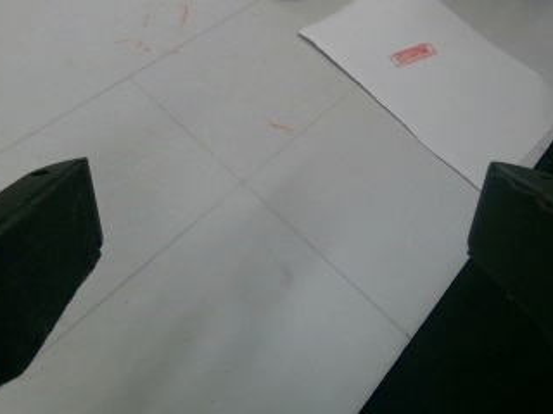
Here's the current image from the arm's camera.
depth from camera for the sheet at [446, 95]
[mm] Roughly 239mm
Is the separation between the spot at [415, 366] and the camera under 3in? No
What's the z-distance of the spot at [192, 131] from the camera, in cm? Roughly 19.9cm
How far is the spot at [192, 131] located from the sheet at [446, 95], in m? Roughly 0.159m
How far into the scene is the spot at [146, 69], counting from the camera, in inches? Roughly 8.4in
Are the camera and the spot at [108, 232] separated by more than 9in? No
